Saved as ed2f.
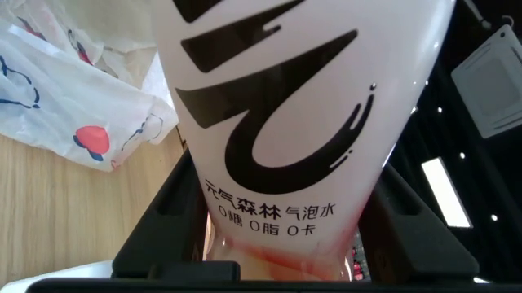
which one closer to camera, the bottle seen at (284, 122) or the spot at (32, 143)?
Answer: the bottle seen at (284, 122)
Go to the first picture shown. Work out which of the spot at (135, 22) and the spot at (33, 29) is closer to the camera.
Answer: the spot at (33, 29)
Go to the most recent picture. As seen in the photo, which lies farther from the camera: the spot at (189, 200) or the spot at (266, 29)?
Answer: the spot at (189, 200)
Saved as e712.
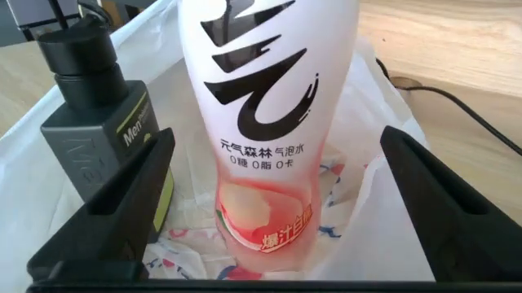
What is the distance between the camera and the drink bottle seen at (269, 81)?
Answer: 87 mm
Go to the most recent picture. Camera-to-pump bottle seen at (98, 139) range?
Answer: 135 mm
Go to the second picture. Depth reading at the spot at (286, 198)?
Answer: 132 mm
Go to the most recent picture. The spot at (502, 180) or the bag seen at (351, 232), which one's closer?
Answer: the bag seen at (351, 232)
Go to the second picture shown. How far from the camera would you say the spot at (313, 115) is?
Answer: 103 mm
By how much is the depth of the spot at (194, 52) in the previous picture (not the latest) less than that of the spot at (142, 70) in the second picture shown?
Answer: 162 mm
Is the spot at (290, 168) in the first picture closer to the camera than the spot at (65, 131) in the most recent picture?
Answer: yes
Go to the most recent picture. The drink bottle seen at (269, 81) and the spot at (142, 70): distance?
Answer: 167 mm
